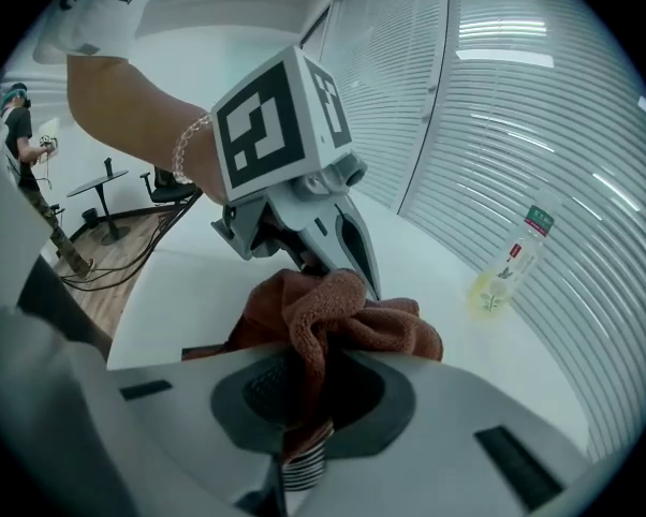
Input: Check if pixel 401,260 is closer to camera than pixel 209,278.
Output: No.
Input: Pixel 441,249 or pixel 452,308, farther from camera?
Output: Pixel 441,249.
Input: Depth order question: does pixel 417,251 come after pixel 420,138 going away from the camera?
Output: No.
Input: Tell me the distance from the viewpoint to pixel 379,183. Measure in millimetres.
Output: Around 571 mm.
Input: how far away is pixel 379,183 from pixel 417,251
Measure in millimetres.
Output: Around 378 mm.
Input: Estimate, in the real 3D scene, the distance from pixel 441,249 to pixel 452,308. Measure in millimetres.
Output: Around 207 mm.
